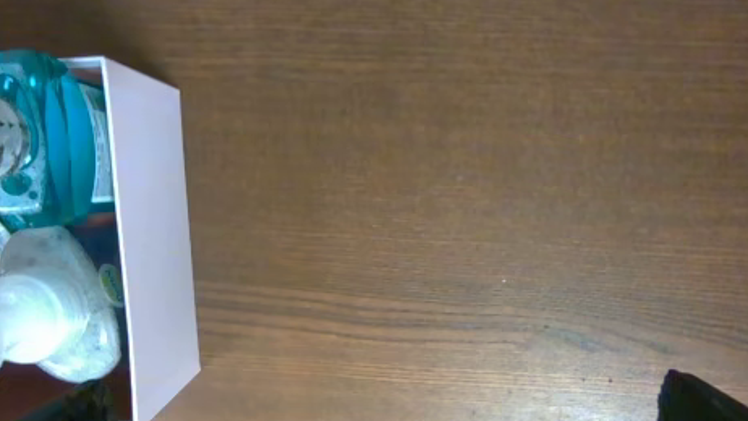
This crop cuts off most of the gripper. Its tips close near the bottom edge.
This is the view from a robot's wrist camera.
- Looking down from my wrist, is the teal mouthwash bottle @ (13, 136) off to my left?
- yes
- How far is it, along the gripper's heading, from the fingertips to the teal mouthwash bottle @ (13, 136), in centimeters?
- 12.1 cm
